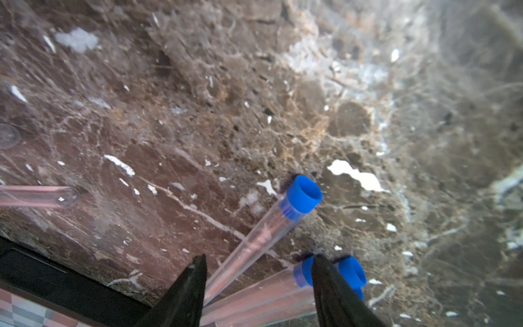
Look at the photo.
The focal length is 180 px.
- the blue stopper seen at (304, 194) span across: 1.5 centimetres.
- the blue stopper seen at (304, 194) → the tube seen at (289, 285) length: 9.0 centimetres.
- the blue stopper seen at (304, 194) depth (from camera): 8.9 centimetres.
